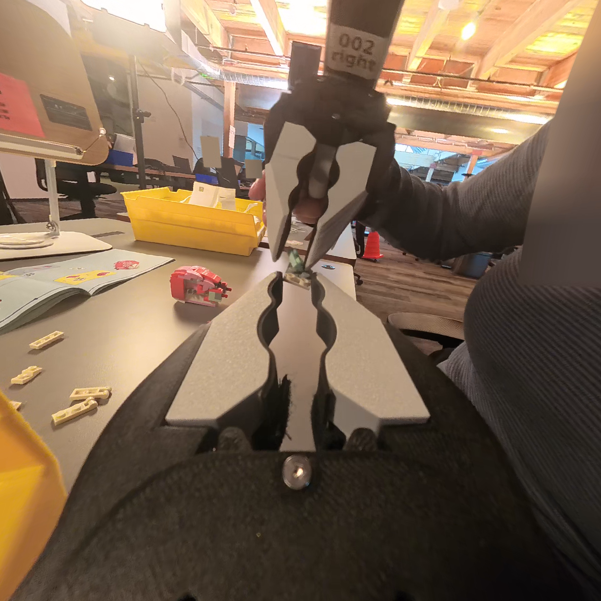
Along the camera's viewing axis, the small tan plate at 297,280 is 5.6 inches out.
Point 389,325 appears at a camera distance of 3.7 inches.
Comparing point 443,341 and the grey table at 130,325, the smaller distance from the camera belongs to the grey table at 130,325.
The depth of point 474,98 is 187.1 inches.
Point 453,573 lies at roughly 1.5 inches from the camera.
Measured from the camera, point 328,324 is 4.0 inches away.
